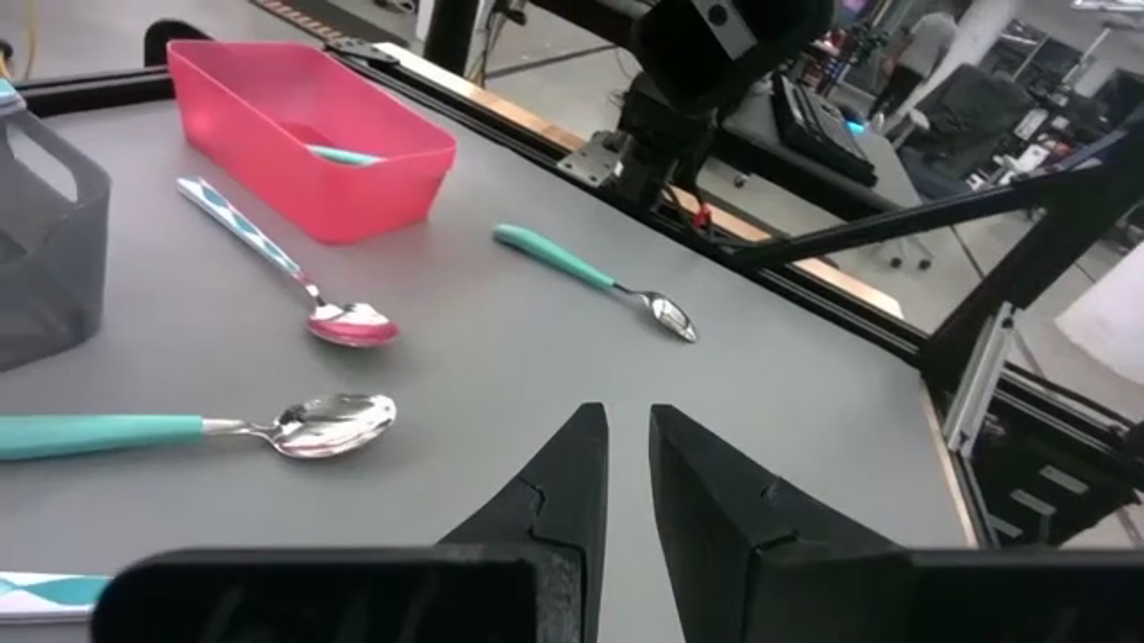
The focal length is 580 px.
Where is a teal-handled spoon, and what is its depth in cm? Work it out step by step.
Location: (513, 234)
Endpoints: (499, 225), (695, 329)
Span in pixels = √((695 − 499)² + (329 − 225)²) = 222 px
Actual span ≈ 18.7 cm
Depth = focal length × actual span / span in pixels = 580 × 18.7 / 222 = 48.9 cm
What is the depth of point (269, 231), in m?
0.394
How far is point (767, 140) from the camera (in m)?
0.902
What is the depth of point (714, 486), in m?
0.072
